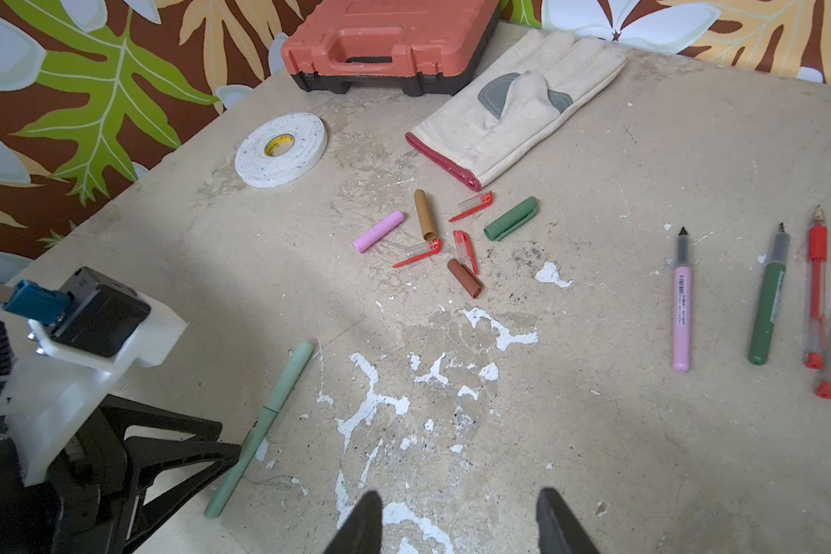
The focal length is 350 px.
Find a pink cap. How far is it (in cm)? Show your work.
Location: (395, 217)
Edge pixels: (356, 248), (402, 212)
Size in the image = √((402 - 356)² + (248 - 212)²) = 58 px
Actual size ≈ 5.8 cm
Depth = focal length · actual size / size in the image = 350 · 5.8 / 58 = 35.0 cm
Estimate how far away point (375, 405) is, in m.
0.283
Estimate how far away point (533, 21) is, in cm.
53.4
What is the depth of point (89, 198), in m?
0.501
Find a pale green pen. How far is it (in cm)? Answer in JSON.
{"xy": [301, 355], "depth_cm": 30.4}
